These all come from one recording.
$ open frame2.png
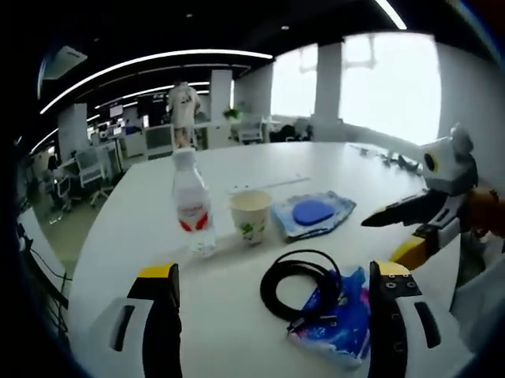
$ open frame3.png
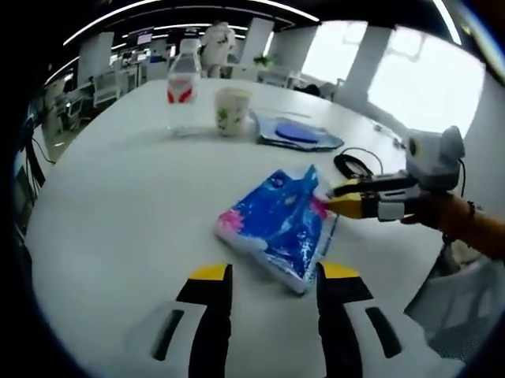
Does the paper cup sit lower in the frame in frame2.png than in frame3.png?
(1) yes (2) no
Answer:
1
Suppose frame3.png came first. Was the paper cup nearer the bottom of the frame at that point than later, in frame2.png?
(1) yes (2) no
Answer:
2
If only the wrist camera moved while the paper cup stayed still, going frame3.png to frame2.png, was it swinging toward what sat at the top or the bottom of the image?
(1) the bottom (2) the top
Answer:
2
